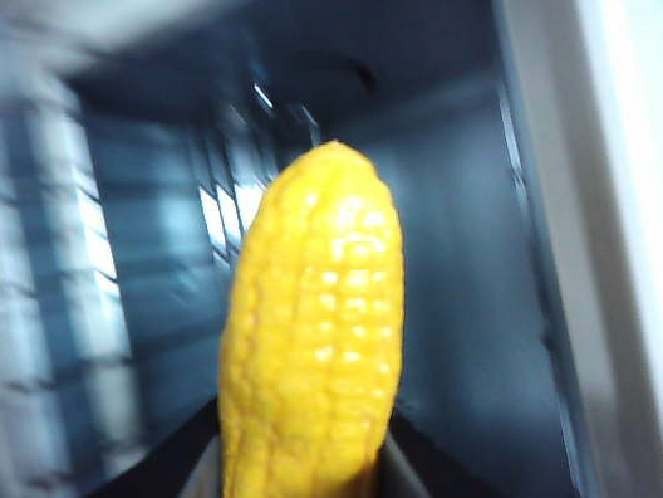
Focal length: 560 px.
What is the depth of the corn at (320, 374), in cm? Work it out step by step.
True span ≈ 3.2 cm
Edges: (221, 369), (397, 379)
Span in pixels = √((397 − 221)² + (379 − 369)²) = 176 px
Depth = focal length × true span / span in pixels = 560 × 3.2 / 176 = 10.2 cm
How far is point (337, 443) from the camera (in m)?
0.098
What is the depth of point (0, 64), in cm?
19.3
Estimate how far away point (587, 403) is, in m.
0.117
